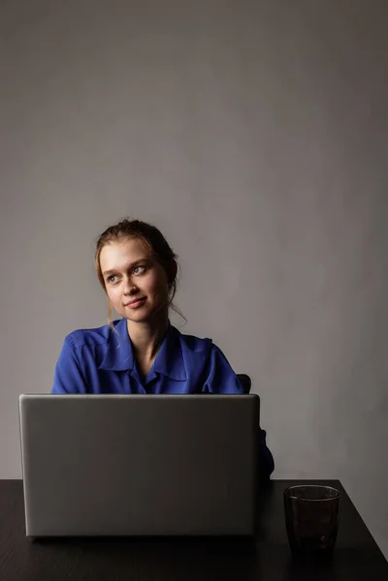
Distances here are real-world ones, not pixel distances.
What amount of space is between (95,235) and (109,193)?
7.6 inches

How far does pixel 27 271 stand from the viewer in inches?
127

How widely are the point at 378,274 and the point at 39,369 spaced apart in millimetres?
1520

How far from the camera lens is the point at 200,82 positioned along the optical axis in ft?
10.4

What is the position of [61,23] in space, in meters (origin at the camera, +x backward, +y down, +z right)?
(-3.19, -1.15, -0.57)

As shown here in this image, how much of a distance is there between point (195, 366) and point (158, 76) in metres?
1.72

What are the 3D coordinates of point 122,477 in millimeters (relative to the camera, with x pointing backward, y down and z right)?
(-1177, 297, -113)

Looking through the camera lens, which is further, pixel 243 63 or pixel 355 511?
pixel 243 63

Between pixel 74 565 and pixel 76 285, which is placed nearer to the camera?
pixel 74 565

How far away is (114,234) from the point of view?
199cm

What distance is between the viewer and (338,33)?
3148 mm

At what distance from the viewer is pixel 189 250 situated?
3.18 metres

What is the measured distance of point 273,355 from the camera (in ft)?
10.4

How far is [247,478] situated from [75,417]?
0.29m

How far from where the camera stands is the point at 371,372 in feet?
10.4

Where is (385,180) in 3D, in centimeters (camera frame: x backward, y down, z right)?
(-316, -47, 81)

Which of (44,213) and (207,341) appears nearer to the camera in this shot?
(207,341)

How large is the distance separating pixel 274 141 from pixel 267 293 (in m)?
0.65

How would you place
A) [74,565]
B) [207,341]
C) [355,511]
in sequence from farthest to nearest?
[207,341] → [355,511] → [74,565]

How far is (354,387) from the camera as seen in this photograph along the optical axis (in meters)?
3.18

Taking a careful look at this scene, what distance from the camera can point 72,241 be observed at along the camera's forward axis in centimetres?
322

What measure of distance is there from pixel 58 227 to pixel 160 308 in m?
1.40

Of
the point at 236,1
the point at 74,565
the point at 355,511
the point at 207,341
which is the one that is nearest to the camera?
the point at 74,565
